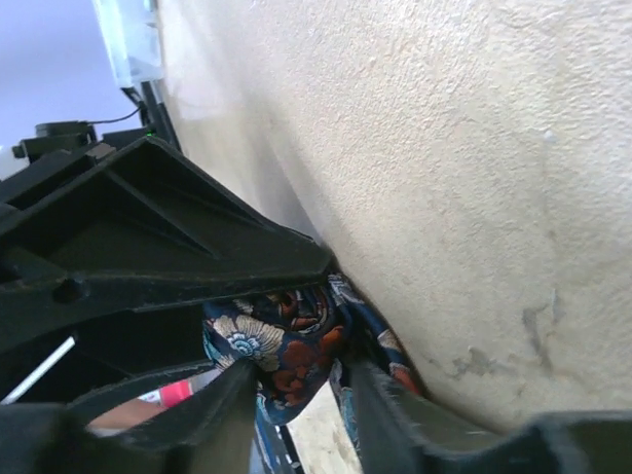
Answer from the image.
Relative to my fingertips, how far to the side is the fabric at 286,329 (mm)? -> left 6
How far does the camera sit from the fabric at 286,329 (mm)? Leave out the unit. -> 141
